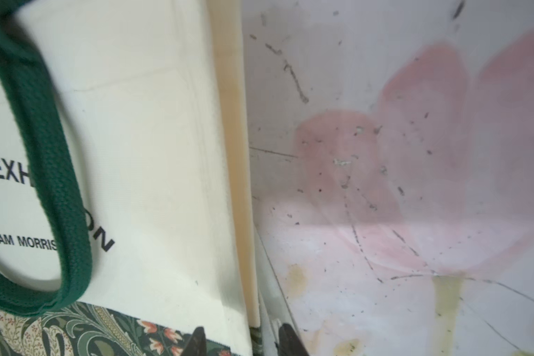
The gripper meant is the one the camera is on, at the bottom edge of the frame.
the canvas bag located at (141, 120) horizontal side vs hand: left
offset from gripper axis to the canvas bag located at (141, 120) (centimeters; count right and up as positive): (-3.6, 7.6)
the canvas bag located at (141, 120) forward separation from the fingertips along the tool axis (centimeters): 2.6
